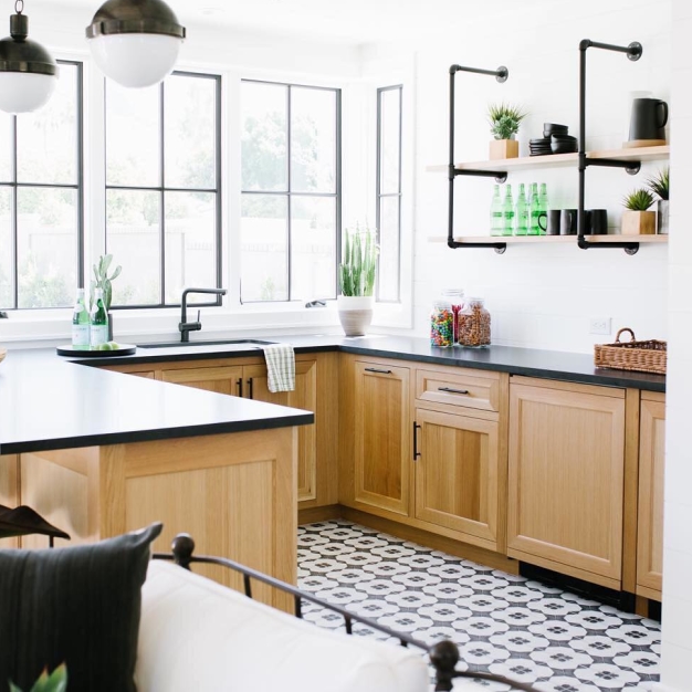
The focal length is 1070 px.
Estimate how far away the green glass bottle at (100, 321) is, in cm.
501.2
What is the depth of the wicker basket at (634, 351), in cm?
425.0
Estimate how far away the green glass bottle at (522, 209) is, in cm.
500.4
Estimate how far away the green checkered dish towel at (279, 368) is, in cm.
513.3
